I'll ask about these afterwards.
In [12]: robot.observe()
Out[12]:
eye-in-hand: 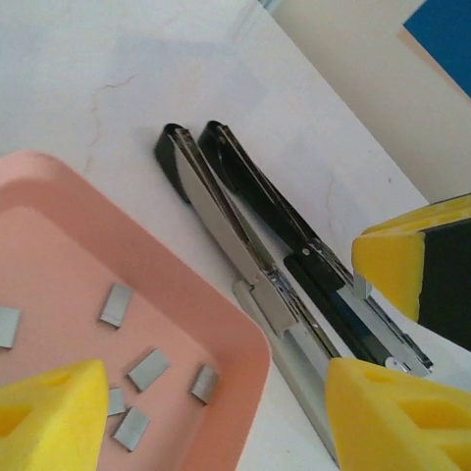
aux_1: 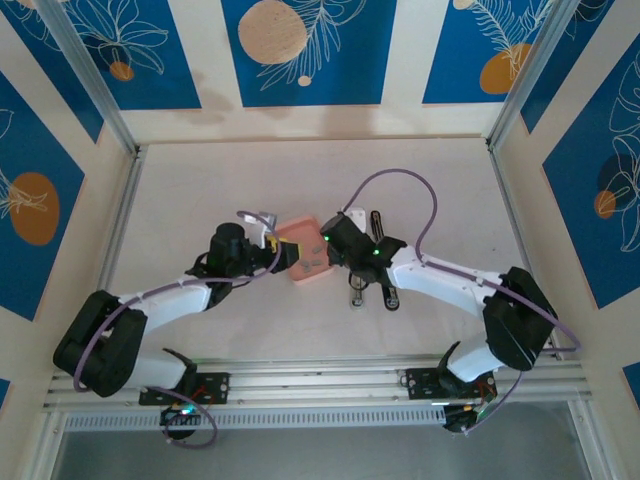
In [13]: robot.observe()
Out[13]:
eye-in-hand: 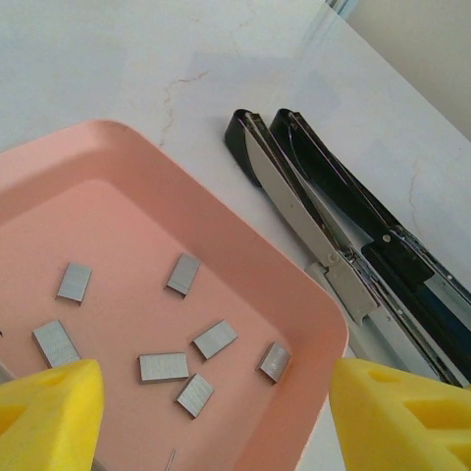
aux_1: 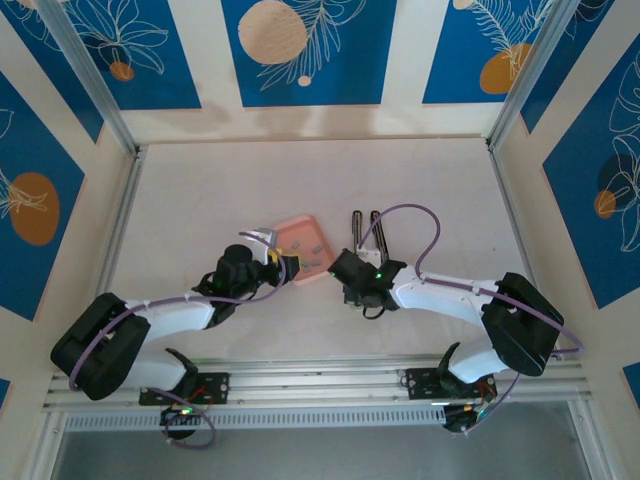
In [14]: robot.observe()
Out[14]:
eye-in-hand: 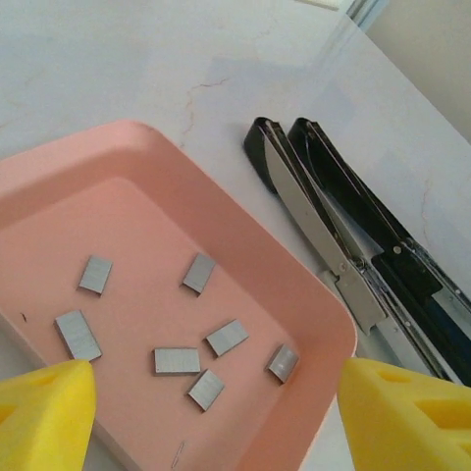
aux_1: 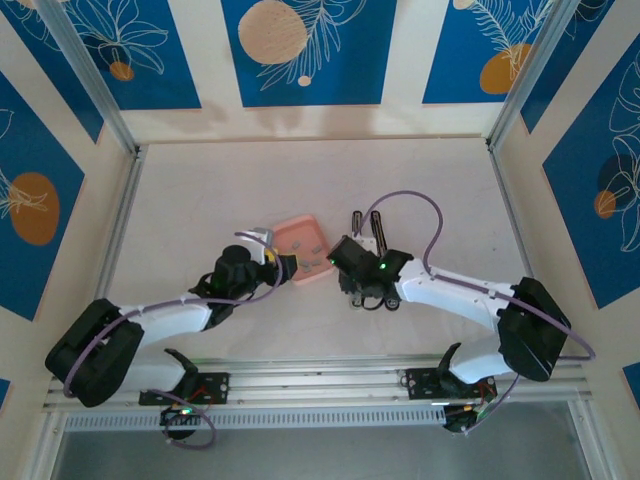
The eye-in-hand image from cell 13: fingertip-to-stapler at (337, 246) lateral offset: Right 8.2 centimetres.
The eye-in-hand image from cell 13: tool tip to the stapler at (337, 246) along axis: 16.0 centimetres.
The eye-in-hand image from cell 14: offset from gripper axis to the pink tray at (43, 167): Left 8.6 centimetres and up 1.9 centimetres.
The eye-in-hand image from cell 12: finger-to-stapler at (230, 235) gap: 19.4 centimetres.
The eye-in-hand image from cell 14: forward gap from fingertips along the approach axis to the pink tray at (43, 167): 11.9 centimetres.
